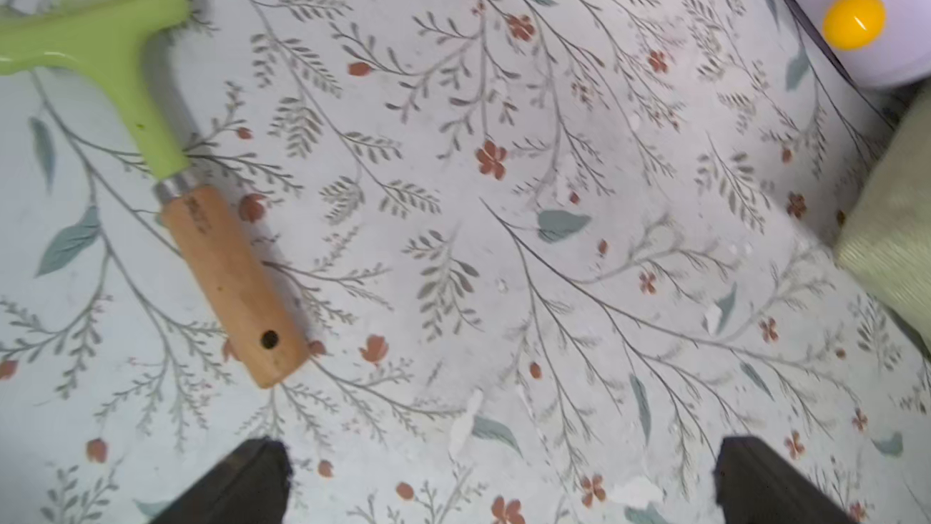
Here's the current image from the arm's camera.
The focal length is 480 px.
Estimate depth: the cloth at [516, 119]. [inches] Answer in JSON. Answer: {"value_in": 10.1}
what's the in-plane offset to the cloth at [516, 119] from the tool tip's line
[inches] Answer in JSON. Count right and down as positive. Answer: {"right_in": 0.0, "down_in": -0.2}
